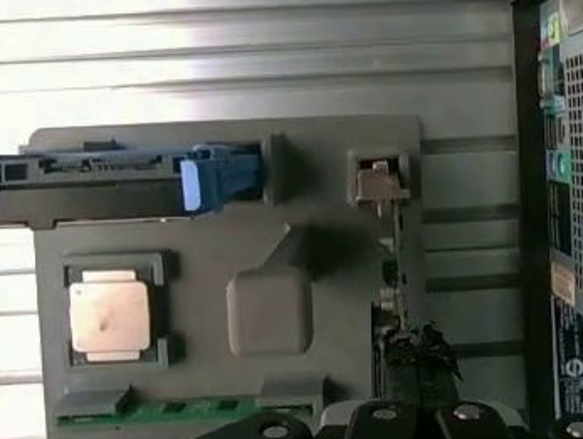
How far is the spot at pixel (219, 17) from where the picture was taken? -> 37.6 cm.
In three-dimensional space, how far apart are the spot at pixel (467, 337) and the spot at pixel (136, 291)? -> 18.7 cm.
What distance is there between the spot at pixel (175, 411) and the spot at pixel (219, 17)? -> 21.8 cm.
